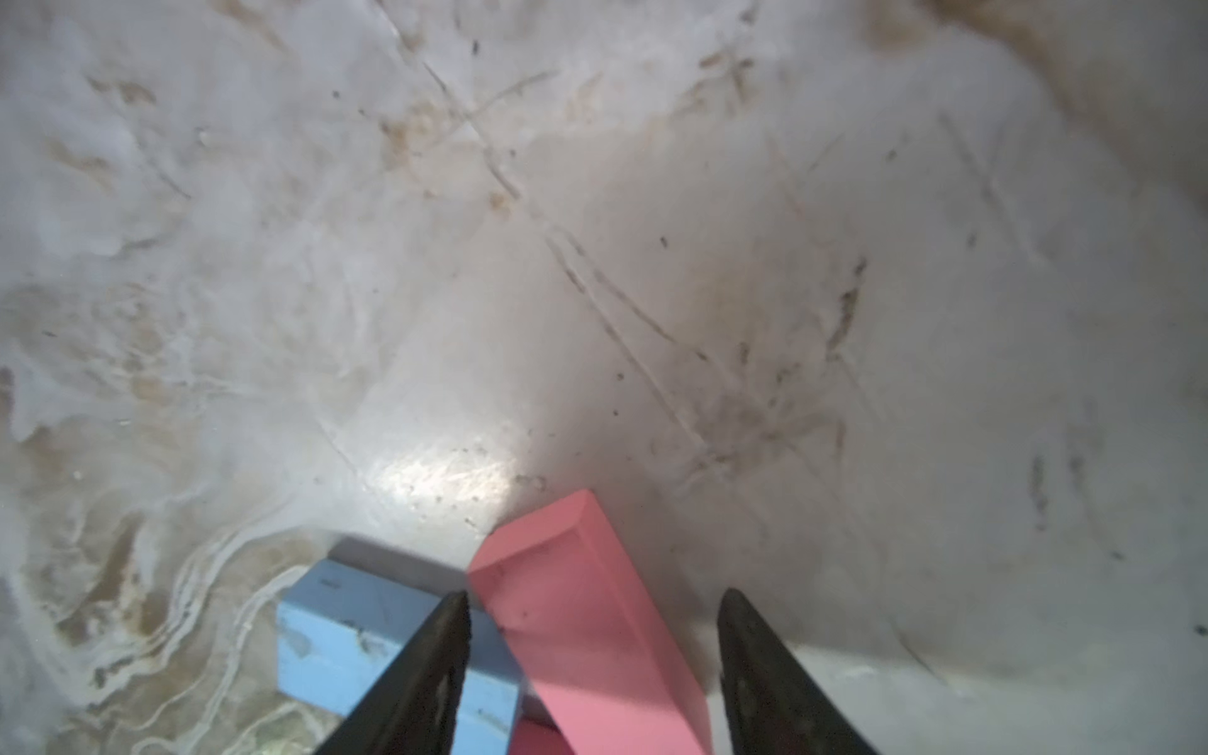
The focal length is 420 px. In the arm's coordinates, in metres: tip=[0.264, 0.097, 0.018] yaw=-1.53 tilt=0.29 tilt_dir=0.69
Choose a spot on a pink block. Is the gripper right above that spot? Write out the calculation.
Pink block: pixel (560, 588)
Going straight down, the gripper lands at: (598, 615)
Gap right in the image ≈ -0.005 m
Gap up in the image ≈ 0.013 m
Image right, in the arm's axes = (cos(yaw), sin(yaw)) = (cos(-1.53), sin(-1.53)) = (0.041, -0.999)
Image up, in the arm's axes = (-sin(yaw), cos(yaw)) = (0.999, 0.041)
Move = gap right × image right + gap up × image up = -0.005 × (0.041, -0.999) + 0.013 × (0.999, 0.041) = (0.013, 0.006) m
New position = tip + move = (0.264, 0.097) + (0.013, 0.006) = (0.277, 0.103) m
Length of the move = √(0.013² + 0.006²) = 0.014 m
Lined up (within 0.02 m)? 0.014 < 0.02, so yes
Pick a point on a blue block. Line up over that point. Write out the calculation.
Blue block: pixel (350, 617)
Going straight down, the gripper lands at: (598, 615)
Gap right in the image ≈ -0.056 m
Gap up in the image ≈ -0.004 m
Image right, in the arm's axes = (cos(yaw), sin(yaw)) = (cos(-1.53), sin(-1.53)) = (0.041, -0.999)
Image up, in the arm's axes = (-sin(yaw), cos(yaw)) = (0.999, 0.041)
Move = gap right × image right + gap up × image up = -0.056 × (0.041, -0.999) + (-0.004) × (0.999, 0.041) = (-0.006, 0.056) m
New position = tip + move = (0.264, 0.097) + (-0.006, 0.056) = (0.258, 0.153) m
Length of the move = √((-0.006)² + 0.056²) = 0.056 m
Lined up before moving (within 0.02 m)? 0.056 ≥ 0.02, so no
